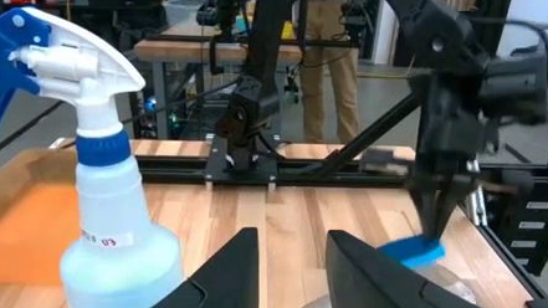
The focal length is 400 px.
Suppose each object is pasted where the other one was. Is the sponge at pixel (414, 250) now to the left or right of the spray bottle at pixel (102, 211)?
Left.
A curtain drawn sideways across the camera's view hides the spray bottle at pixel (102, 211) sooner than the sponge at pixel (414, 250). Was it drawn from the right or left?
Left.
